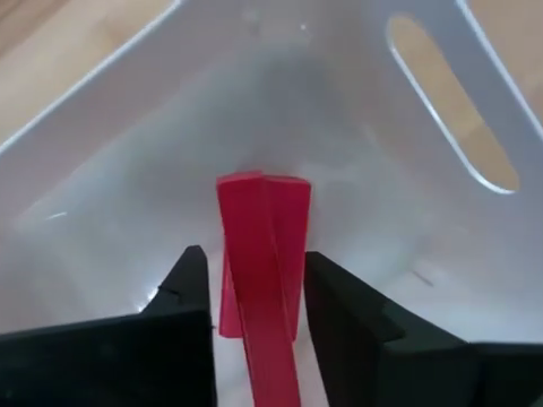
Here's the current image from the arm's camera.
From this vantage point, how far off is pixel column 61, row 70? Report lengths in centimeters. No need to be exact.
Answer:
15
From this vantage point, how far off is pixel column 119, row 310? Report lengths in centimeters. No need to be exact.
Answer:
16
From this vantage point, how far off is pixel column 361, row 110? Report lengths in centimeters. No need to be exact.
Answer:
16
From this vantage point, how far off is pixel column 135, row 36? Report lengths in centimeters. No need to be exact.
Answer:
15
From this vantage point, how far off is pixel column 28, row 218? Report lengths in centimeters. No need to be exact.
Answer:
16
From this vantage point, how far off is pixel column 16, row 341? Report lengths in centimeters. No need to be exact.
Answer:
4
